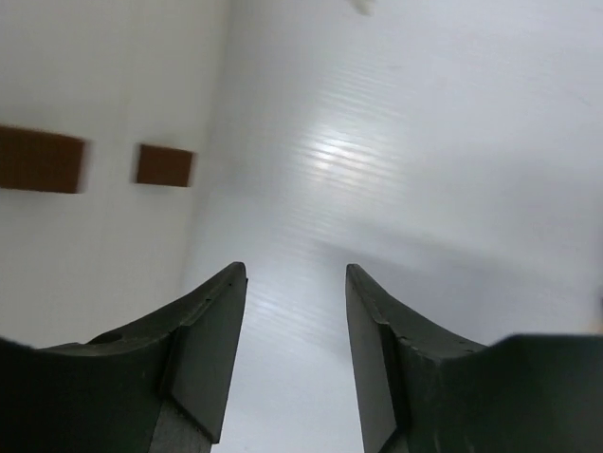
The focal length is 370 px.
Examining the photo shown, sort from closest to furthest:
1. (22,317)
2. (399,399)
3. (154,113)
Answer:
1. (399,399)
2. (22,317)
3. (154,113)

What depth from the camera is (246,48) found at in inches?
8.90

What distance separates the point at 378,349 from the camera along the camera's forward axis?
0.077 meters

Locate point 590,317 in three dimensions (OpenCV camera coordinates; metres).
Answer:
(0.153, 0.048, 0.192)

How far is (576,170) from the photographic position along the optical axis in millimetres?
186

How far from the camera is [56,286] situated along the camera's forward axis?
15.8 centimetres

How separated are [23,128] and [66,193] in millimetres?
25

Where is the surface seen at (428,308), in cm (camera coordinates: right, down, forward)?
(7.4, 4.7, 21.5)

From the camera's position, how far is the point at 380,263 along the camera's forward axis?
0.719 ft

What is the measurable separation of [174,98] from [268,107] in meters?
0.055

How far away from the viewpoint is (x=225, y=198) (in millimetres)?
242

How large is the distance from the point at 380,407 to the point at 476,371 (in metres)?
0.042

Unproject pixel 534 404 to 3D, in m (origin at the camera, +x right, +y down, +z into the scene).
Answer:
(0.020, 0.015, 0.031)

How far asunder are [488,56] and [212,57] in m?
0.154

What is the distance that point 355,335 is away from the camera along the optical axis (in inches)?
4.70

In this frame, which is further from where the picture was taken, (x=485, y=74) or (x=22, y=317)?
(x=485, y=74)

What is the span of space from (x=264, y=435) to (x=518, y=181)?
0.226 metres

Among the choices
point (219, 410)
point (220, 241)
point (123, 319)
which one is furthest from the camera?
point (220, 241)

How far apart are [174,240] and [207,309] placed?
15.2 cm

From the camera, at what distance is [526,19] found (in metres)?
0.184

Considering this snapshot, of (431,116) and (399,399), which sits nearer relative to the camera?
(399,399)

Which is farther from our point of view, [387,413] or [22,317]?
[22,317]

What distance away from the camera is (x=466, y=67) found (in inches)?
7.64
